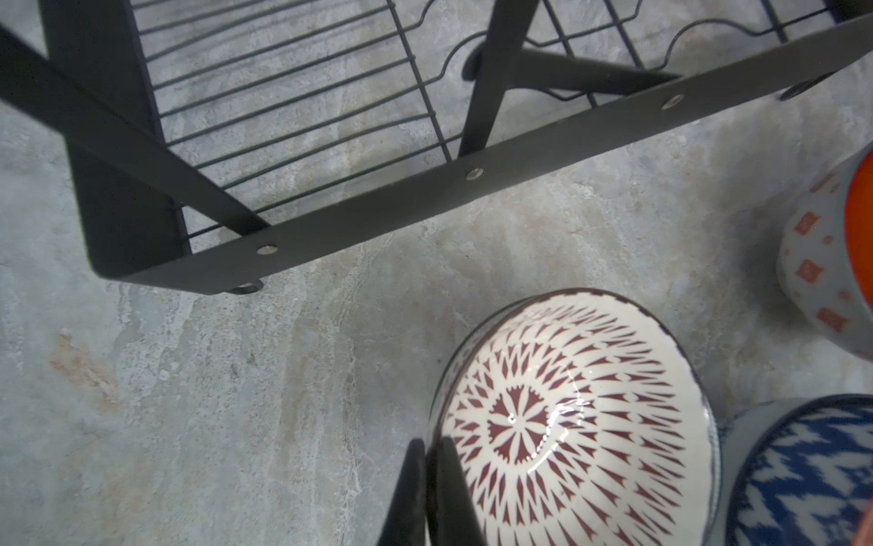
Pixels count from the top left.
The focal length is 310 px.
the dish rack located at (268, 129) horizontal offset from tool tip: 10.0 centimetres left.
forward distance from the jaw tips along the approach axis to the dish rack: 15.4 centimetres.
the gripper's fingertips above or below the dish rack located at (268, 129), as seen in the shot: Below.
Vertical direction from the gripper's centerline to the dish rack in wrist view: Up.
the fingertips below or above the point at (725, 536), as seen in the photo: Above.
